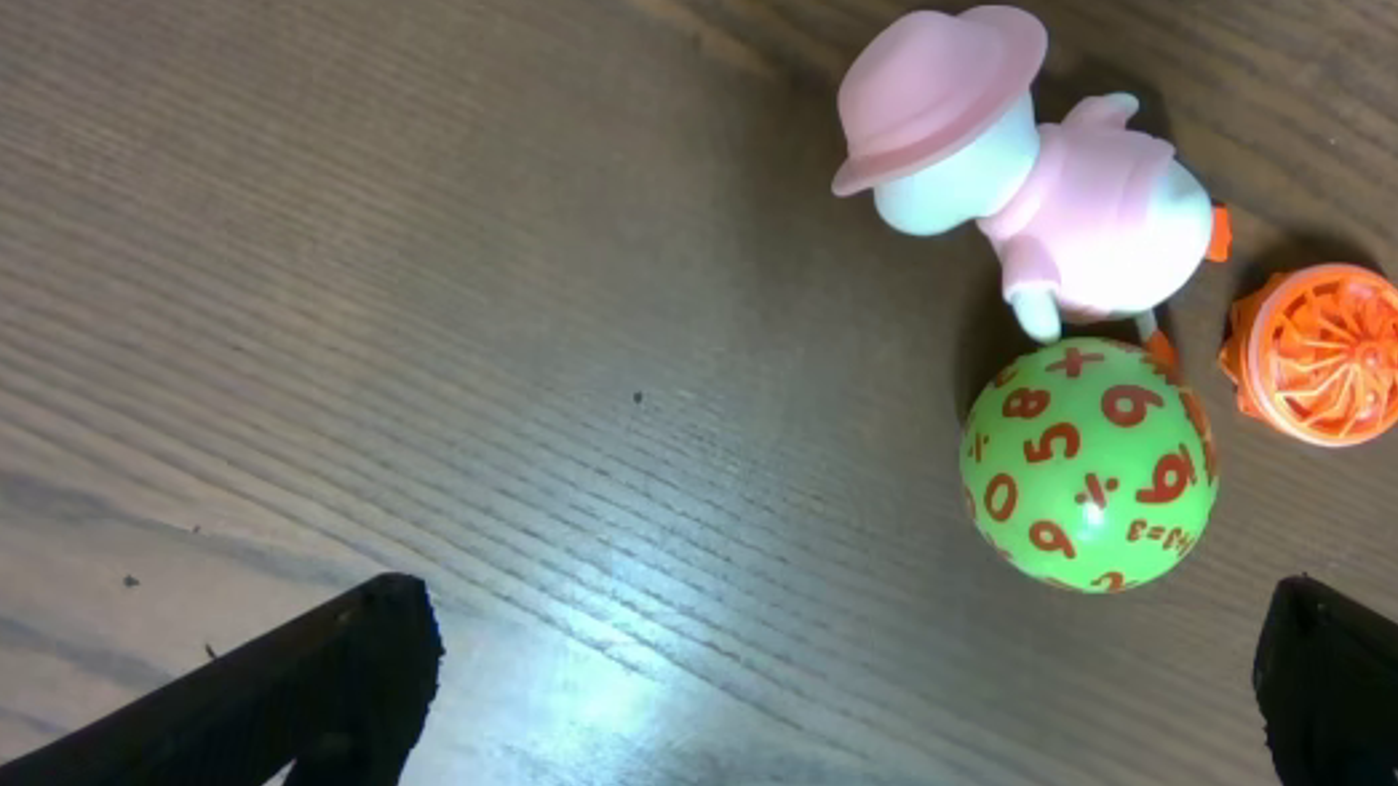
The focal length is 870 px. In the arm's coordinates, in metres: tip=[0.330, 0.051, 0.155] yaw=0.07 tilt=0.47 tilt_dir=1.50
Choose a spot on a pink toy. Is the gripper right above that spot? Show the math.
Pink toy: at (1102, 223)
Spot straight below the gripper: (788, 433)
Offset right in the picture ≈ 0.078 m
Offset up in the picture ≈ 0.060 m
Picture right, in the arm's axes = (cos(yaw), sin(yaw)) = (cos(0.07), sin(0.07)) = (0.998, 0.070)
Picture up, in the arm's axes = (-sin(yaw), cos(yaw)) = (-0.070, 0.998)
Move = offset right × picture right + offset up × picture up = 0.078 × (0.998, 0.070) + 0.060 × (-0.070, 0.998) = (0.074, 0.065) m
New position = tip + move = (0.330, 0.051) + (0.074, 0.065) = (0.404, 0.116) m
Distance to move = √(0.074² + 0.065²) = 0.098 m
Lined up (within 0.02 m)? 0.098 ≥ 0.02, so no
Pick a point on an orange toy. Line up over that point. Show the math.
Orange toy: at (1321, 356)
Spot straight below the gripper: (788, 433)
Offset right in the picture ≈ 0.149 m
Offset up in the picture ≈ 0.026 m
Picture right, in the arm's axes = (cos(yaw), sin(yaw)) = (cos(0.07), sin(0.07)) = (0.998, 0.070)
Picture up, in the arm's axes = (-sin(yaw), cos(yaw)) = (-0.070, 0.998)
Move = offset right × picture right + offset up × picture up = 0.149 × (0.998, 0.070) + 0.026 × (-0.070, 0.998) = (0.147, 0.036) m
New position = tip + move = (0.330, 0.051) + (0.147, 0.036) = (0.477, 0.087) m
Distance to move = √(0.147² + 0.036²) = 0.151 m
Lined up before the move (within 0.02 m)? 0.151 ≥ 0.02, so no
